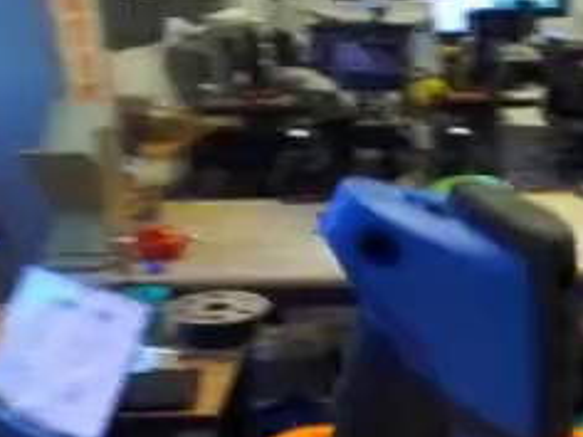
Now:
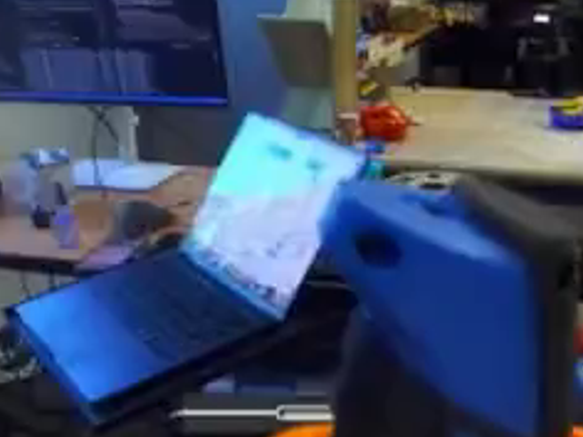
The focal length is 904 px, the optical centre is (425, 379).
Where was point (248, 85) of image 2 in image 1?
[15, 221]
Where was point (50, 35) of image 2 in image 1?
out of view
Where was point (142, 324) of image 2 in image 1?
out of view
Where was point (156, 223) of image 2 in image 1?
out of view
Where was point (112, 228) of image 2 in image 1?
out of view
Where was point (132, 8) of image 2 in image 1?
out of view
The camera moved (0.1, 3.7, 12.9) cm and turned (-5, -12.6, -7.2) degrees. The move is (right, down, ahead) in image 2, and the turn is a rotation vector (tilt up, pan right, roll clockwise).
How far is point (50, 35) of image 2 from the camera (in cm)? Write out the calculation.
Match in image 1: out of view, so can't triangulate
Estimated depth ≈ 191.7 cm
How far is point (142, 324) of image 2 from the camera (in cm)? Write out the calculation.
Match in image 1: out of view, so can't triangulate
Estimated depth ≈ 108.9 cm
